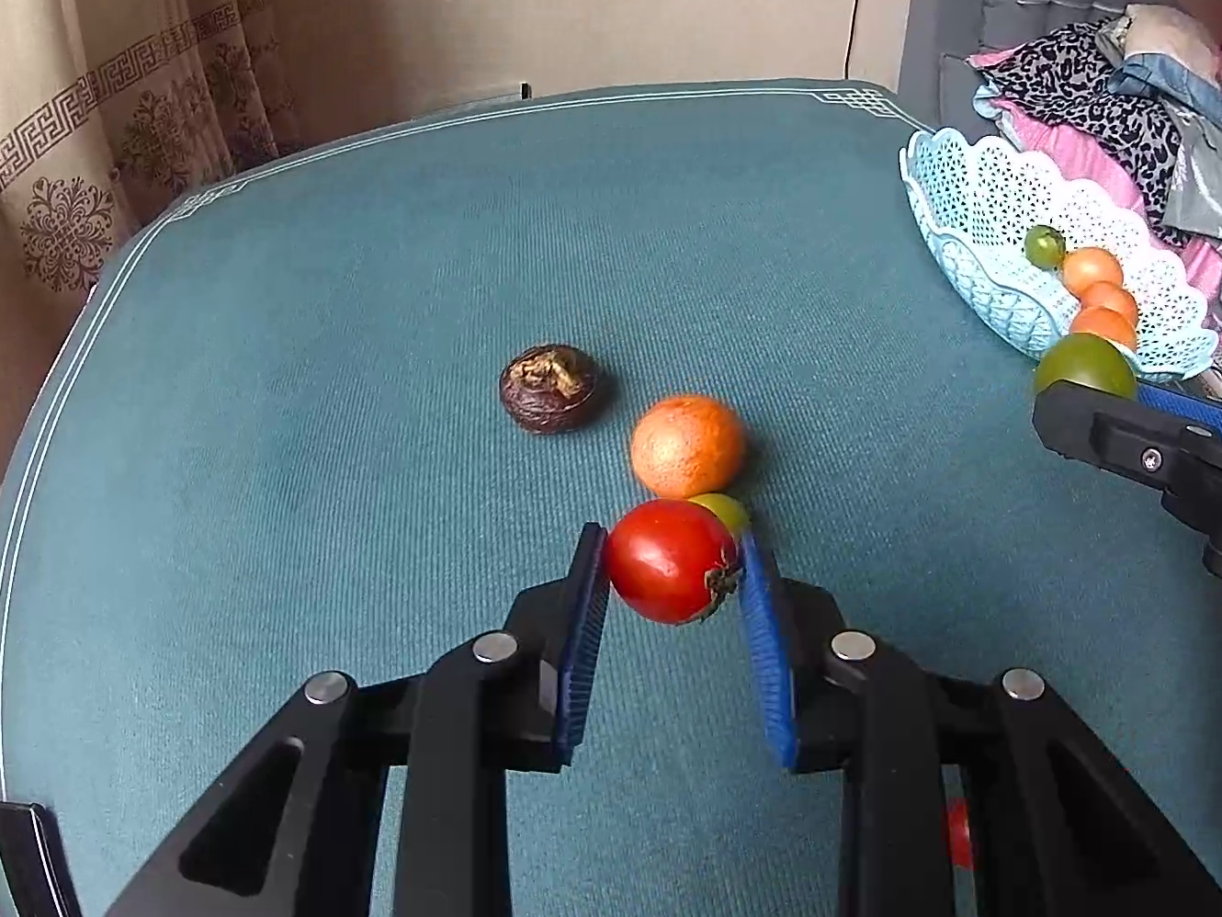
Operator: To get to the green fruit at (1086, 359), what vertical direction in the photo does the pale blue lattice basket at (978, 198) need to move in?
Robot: down
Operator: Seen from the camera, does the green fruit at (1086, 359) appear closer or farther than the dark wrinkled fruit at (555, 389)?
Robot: closer
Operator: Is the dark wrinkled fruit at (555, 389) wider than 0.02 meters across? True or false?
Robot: true
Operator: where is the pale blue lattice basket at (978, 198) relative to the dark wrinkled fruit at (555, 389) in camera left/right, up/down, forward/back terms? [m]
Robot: right: 0.247, up: 0.130 and forward: 0.110
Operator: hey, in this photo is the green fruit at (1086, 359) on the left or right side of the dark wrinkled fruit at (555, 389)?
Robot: right
